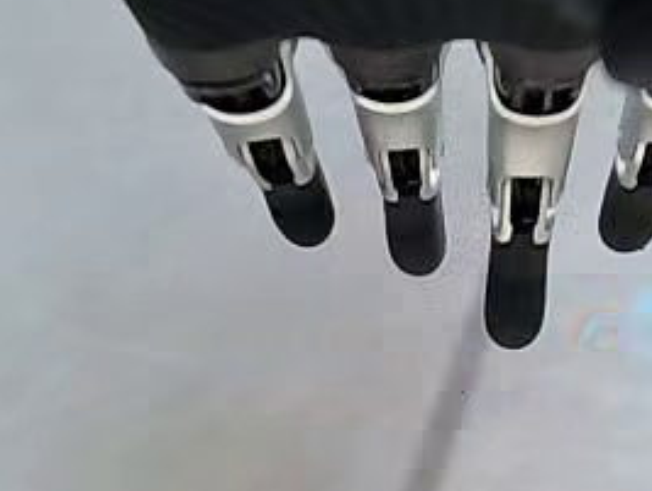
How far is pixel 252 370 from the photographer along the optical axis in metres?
0.440

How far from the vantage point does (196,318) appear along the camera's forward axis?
0.451m

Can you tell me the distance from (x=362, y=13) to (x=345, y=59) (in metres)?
0.041

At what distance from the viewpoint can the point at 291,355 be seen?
1.437 ft

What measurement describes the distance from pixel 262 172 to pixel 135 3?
62 mm

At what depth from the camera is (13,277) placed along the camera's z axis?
18.64 inches

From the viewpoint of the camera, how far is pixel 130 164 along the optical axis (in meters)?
0.476

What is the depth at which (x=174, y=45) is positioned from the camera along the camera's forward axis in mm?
83

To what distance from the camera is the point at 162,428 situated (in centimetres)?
44.1

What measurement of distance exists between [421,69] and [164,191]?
1.204 ft

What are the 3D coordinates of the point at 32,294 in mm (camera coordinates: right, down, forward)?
(-160, 30, 470)

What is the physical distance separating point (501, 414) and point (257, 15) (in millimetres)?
368

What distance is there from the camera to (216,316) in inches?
17.71

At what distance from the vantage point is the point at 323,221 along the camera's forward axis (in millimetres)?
159

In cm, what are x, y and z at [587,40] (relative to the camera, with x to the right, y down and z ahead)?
(2.5, -2.0, 7.3)

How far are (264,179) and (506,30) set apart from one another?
0.075m

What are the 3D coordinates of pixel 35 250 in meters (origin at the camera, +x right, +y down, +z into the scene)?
(-0.159, 0.006, 0.475)
